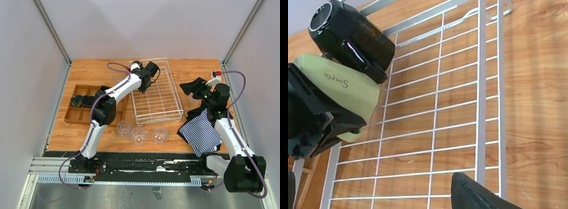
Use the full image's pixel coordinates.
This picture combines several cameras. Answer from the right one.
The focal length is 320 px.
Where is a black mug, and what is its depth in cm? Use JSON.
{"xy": [351, 35], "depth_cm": 42.6}
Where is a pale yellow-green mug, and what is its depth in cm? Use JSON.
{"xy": [343, 94], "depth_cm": 40.4}
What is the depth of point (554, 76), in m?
0.352
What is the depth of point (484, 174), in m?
0.253
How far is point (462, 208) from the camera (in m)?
0.128
